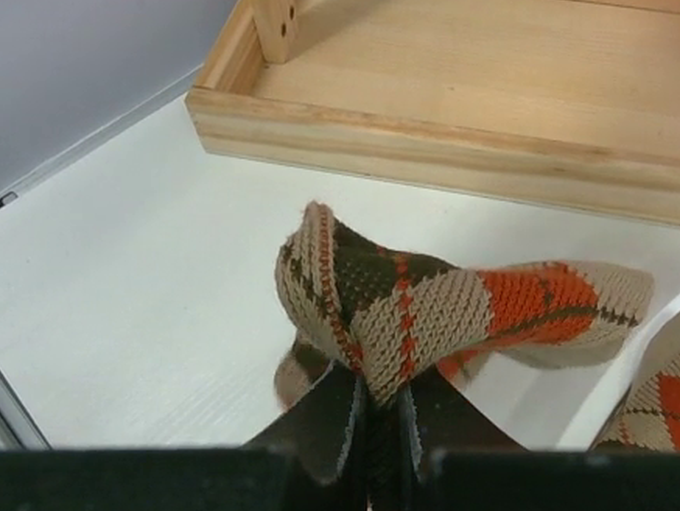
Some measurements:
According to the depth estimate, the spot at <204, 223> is 0.430m from the camera.
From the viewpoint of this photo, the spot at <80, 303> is 0.407m away.
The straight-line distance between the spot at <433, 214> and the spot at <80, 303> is 0.239m.
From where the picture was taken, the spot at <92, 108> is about 0.529m away.
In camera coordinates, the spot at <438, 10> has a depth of 0.518m.
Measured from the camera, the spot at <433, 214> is 0.417m away.
